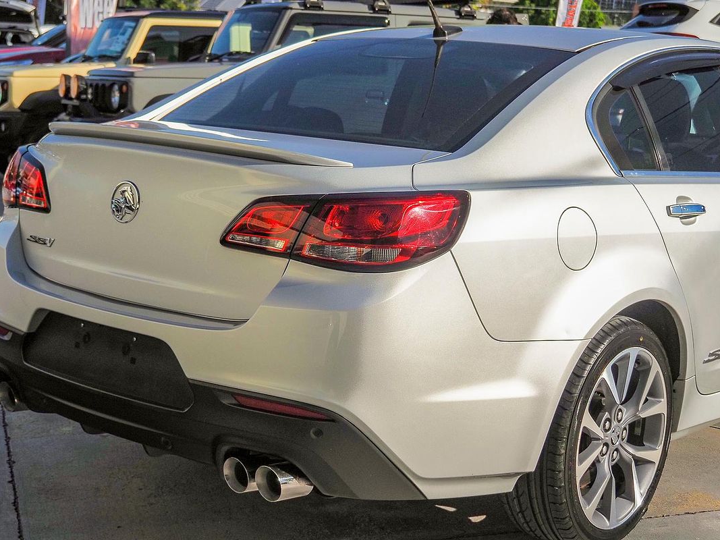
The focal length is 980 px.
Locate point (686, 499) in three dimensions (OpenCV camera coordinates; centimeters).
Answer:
(113, 79, 341)

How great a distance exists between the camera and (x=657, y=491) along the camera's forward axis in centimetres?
347

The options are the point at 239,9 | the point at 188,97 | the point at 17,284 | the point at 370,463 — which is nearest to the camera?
the point at 370,463

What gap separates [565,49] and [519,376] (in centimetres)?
118

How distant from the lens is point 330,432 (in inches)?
90.3

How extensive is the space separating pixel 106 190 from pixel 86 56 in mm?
8319

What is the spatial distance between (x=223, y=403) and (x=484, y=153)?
3.05 feet

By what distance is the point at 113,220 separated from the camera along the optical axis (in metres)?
2.63

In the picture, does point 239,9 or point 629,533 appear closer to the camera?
point 629,533

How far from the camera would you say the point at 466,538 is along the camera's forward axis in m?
3.00

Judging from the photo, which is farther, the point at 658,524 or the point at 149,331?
the point at 658,524

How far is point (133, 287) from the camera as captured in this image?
2.57m

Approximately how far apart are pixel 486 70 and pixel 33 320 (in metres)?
1.53

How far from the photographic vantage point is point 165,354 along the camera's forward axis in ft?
8.10

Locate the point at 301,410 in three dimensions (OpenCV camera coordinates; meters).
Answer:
(-0.14, 0.33, 2.30)

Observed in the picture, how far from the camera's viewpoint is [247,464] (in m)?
2.42

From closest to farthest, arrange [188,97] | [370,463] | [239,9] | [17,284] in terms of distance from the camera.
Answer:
[370,463] < [17,284] < [188,97] < [239,9]

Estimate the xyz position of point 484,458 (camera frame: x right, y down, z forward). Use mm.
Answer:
(312, 475, 2476)

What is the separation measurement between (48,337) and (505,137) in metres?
1.37

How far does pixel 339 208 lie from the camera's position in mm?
2332

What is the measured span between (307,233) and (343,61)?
116 cm

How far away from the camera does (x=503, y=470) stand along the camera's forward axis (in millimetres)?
2524

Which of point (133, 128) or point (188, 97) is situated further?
point (188, 97)
